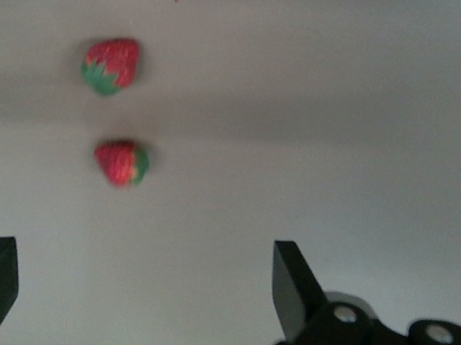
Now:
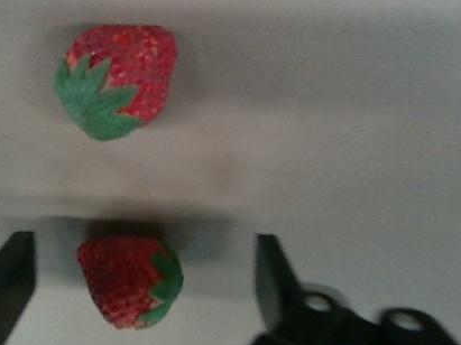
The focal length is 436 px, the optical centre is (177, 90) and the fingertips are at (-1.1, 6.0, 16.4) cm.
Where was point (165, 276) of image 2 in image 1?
[138, 161]
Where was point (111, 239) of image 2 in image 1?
[110, 145]
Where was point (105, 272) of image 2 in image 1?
[108, 160]
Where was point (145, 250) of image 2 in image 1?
[128, 150]
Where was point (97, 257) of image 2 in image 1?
[103, 154]
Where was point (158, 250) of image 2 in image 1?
[135, 150]
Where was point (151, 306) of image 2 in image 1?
[134, 177]
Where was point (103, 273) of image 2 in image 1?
[107, 162]
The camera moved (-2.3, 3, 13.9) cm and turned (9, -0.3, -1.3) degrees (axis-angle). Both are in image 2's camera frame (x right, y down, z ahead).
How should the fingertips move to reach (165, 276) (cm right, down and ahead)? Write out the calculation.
Same point in image 1: (138, 161)
Lens distortion: small
Corrected for the turn = (138, 161) rotated by (-9, 0.3, 1.3) degrees = (136, 233)
Disparity in y = 233 − 276 = -43 px
Pixels from centre = 233 − 90 = 143 px
Depth = (focal length × move down − pixels from centre × move ahead) / disparity = (436 × 3 − 143 × 13.9) / (-43) = (1308 − 1987.7) / (-43) = -679.7 / (-43) = 15.8 cm
Right of the camera = (x − centre x) × depth / focal length = (165 − 177) × 15.8 / 436 = -0.4 cm
Down from the camera = (y − centre y) × depth / focal length = (276 − 90) × 15.8 / 436 = 6.7 cm
From the fingertips = (right, down, depth) − fingertips = (-0.4, 6.7, 15.8) − (-1.1, 6.0, 16.4) = (0.7, 0.7, -0.6) cm
Between the fingers? yes
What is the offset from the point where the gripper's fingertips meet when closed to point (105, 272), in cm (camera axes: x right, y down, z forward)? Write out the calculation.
Same point in image 1: (108, 160)
Lens distortion: small
Corrected for the turn = (108, 160) rotated by (-9, 0.3, 1.3) degrees = (105, 231)
Disparity in y = 231 − 272 = -41 px
Pixels from centre = 231 − 90 = 141 px
Depth = (focal length × move down − pixels from centre × move ahead) / disparity = (436 × 3 − 141 × 13.9) / (-41) = (1308 − 1959.9) / (-41) = -651.9 / (-41) = 15.9 cm
Right of the camera = (x − centre x) × depth / focal length = (105 − 177) × 15.9 / 436 = -2.6 cm
Down from the camera = (y − centre y) × depth / focal length = (272 − 90) × 15.9 / 436 = 6.6 cm
From the fingertips = (right, down, depth) − fingertips = (-2.6, 6.6, 15.9) − (-1.1, 6.0, 16.4) = (-1.5, 0.6, -0.5) cm
Between the fingers? yes
